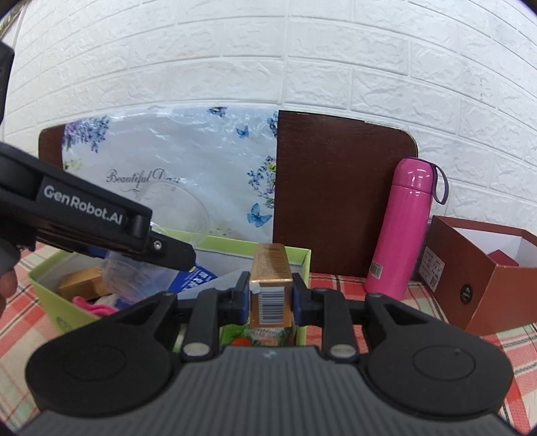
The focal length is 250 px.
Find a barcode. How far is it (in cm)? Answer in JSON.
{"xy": [271, 300], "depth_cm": 11.9}
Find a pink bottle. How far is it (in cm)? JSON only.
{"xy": [412, 191], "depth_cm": 28.2}
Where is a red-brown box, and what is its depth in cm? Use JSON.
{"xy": [470, 285], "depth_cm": 22.3}
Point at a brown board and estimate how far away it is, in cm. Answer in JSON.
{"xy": [336, 165], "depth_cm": 34.4}
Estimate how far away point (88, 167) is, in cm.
40.9
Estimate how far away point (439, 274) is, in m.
0.305
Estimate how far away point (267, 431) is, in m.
0.032
